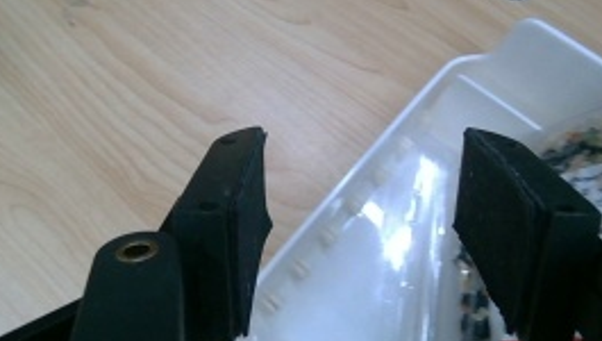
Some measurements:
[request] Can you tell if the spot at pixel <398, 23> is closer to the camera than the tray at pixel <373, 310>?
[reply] No
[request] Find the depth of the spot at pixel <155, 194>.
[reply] ~303 millimeters
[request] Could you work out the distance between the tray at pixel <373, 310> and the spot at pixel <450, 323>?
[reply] ~43 millimeters
